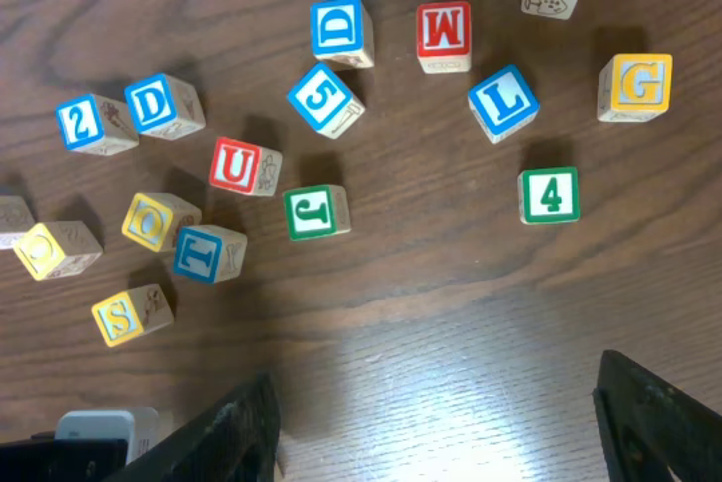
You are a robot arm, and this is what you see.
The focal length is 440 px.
**Question:** Imagine a barrier running down the right edge of the frame. Which would be nearer to it sideways, the wooden cube near (58, 248) or the block near (503, 102)?
**Answer:** the block

**Question:** After rotating the frame by 180°, which direction from the wooden cube near (58, 248), right or left, would you look to find the block near (503, 102)?
**Answer:** left

**Question:** Fill the blank with left or right so the sentence is incorrect for the camera view: 'The gripper is not to the ___ of the yellow-topped cube near (162, 213).'
**Answer:** right

